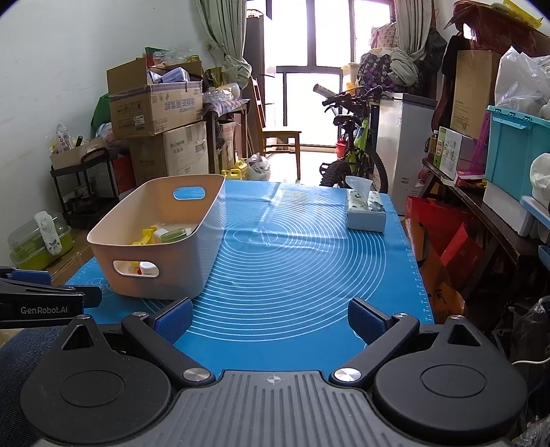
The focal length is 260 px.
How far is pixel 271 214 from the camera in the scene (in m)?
0.640

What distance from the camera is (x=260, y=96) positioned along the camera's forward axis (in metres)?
2.193

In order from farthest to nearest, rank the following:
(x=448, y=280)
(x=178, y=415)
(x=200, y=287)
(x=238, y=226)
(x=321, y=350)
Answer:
(x=448, y=280)
(x=238, y=226)
(x=200, y=287)
(x=321, y=350)
(x=178, y=415)

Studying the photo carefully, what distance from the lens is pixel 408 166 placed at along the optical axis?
1.427 meters

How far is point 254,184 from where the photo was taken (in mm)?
831

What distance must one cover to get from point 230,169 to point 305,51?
2111 mm

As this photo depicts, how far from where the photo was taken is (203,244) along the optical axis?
37.5 centimetres

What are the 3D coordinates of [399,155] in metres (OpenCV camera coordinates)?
(0.789, -0.551, 1.415)

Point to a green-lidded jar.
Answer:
(174, 236)

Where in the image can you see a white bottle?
[147,268]

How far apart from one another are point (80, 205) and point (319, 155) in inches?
105.89

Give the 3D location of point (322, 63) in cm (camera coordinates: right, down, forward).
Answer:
(61.0, -228.9, 265.6)

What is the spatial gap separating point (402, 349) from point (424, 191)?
143.3 cm

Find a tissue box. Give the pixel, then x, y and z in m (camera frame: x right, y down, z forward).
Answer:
(366, 210), at (0.206, -0.072, 0.545)

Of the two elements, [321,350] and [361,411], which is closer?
[361,411]

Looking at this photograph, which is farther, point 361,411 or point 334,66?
point 334,66

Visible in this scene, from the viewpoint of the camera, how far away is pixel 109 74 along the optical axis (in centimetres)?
81.0

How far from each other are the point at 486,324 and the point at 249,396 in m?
0.989

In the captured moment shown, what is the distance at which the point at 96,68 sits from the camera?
1.049 meters

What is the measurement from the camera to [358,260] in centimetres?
47.2

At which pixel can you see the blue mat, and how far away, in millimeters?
(303, 261), 474 millimeters
